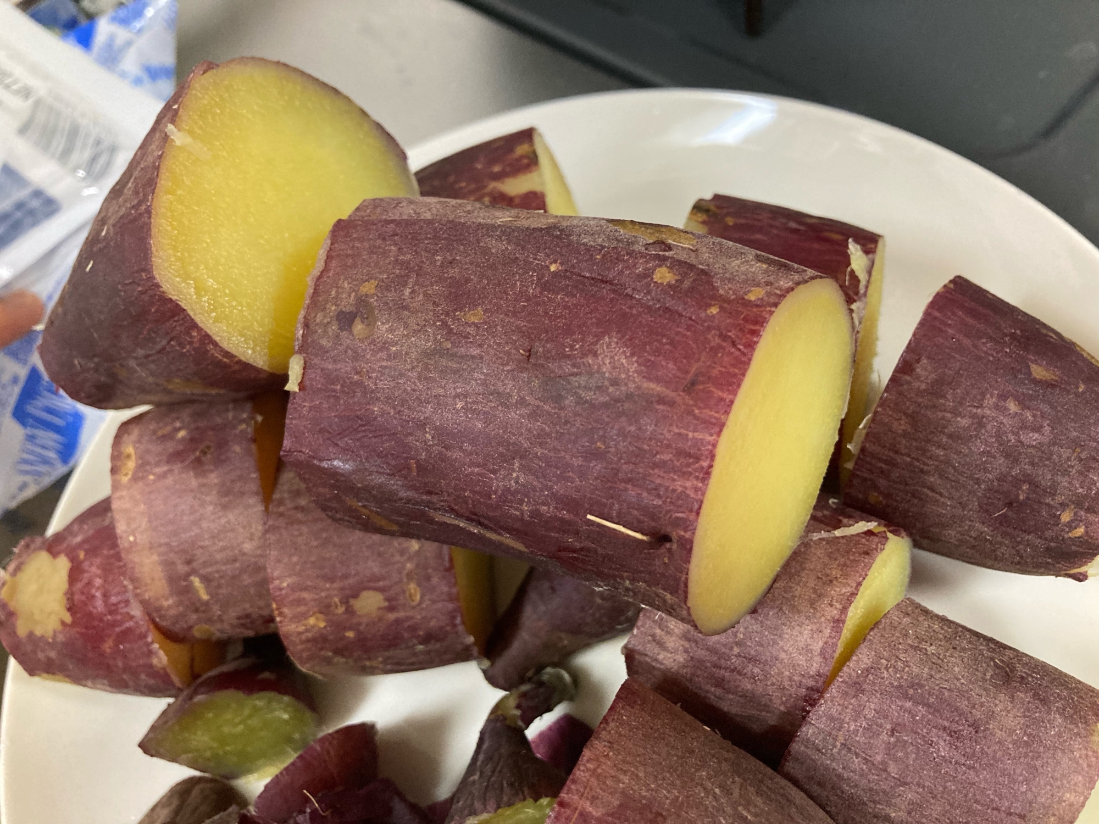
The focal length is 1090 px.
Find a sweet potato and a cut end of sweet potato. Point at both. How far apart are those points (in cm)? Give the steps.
Sweet potato: at (572, 395), depth: about 15.2 cm
Cut end of sweet potato: at (772, 452), depth: about 16.2 cm
Difference across the image: about 3.1 cm
Depth difference = 16.2 - 15.2 = 1.0 cm
Total distance = sqrt(difference across the image^2 + depth difference^2) = sqrt(3.1^2 + 1.0^2) = 3.3 cm
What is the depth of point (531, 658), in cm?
21.0
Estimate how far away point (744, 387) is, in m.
0.15
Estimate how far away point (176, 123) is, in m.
0.18
